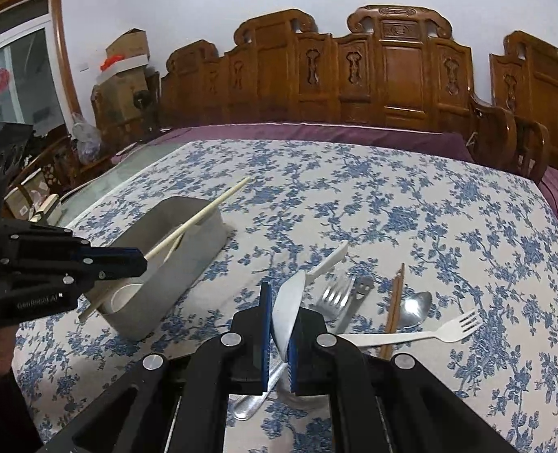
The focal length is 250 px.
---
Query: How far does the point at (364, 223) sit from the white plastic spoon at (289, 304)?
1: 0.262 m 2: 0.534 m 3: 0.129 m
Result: 1
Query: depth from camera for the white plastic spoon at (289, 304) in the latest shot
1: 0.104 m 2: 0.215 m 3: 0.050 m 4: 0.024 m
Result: 1
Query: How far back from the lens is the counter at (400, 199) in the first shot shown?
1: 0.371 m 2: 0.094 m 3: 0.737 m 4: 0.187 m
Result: 1
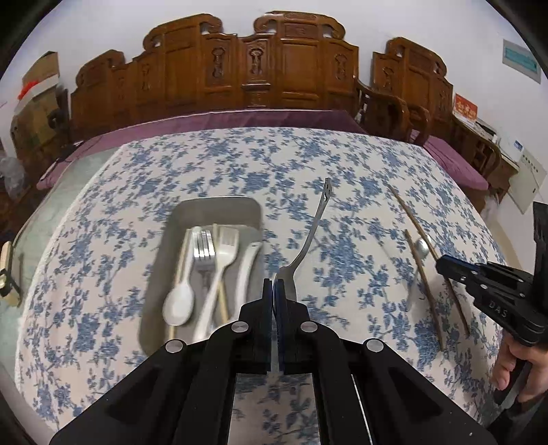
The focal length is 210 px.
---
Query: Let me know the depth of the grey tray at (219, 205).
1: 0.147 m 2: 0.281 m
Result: 2
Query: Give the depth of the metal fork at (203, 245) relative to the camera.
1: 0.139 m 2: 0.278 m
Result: 2
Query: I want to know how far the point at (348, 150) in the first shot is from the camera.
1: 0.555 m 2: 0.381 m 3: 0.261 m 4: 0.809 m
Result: 1
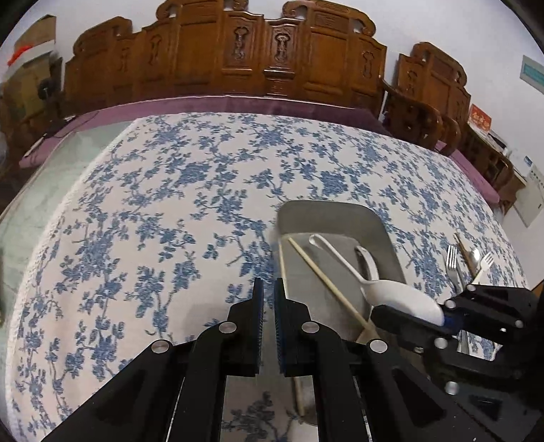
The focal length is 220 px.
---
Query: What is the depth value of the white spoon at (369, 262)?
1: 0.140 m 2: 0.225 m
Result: 2
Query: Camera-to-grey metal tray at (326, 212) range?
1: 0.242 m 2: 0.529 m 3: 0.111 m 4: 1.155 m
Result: 1
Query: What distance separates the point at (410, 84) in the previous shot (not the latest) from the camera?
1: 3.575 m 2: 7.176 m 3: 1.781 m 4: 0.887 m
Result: 4
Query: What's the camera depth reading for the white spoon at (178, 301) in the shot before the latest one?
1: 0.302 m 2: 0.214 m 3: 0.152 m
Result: 2
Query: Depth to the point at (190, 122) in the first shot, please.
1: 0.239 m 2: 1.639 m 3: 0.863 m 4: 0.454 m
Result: 2
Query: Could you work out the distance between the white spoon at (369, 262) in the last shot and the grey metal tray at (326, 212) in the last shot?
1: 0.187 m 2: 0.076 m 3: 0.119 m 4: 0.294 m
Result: 2
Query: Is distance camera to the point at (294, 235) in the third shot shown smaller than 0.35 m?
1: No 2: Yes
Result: 2
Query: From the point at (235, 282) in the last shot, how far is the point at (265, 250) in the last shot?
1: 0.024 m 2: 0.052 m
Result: 2
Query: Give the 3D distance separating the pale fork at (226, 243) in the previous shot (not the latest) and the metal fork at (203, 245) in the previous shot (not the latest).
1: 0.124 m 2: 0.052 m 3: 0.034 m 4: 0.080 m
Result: 3
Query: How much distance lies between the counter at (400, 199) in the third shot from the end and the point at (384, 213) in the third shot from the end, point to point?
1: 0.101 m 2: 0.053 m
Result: 2
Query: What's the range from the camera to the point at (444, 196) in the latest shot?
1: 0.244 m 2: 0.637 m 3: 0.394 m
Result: 3
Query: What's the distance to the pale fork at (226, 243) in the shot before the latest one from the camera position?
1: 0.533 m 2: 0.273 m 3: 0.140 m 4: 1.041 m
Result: 2
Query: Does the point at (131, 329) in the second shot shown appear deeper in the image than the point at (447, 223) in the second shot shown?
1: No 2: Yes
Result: 1
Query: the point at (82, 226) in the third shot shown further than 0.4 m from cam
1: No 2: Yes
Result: 1
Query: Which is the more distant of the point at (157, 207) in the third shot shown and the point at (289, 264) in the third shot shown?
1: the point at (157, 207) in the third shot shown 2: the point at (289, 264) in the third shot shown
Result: 1
